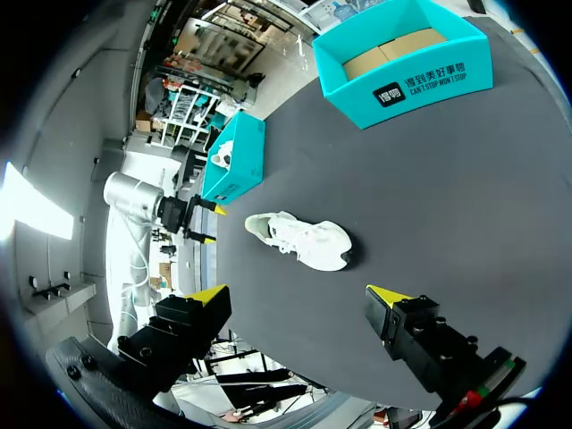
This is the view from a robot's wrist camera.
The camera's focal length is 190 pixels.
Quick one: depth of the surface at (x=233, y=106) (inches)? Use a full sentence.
From the viewpoint of this photo, the surface at (x=233, y=106) is 114.9 inches away.
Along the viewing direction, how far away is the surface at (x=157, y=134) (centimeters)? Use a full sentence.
The distance between the lens and the surface at (x=157, y=134) is 362.8 centimeters.
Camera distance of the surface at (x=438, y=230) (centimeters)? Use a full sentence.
Measured from the camera, the surface at (x=438, y=230) is 25.9 centimeters away.
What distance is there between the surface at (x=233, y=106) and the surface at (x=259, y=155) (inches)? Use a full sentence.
In the real scene, the surface at (x=233, y=106) and the surface at (x=259, y=155) are separated by 121.8 inches, point to point.
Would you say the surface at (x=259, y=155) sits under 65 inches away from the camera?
Yes.
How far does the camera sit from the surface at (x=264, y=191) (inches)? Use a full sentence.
The surface at (x=264, y=191) lies at roughly 26.2 inches from the camera.
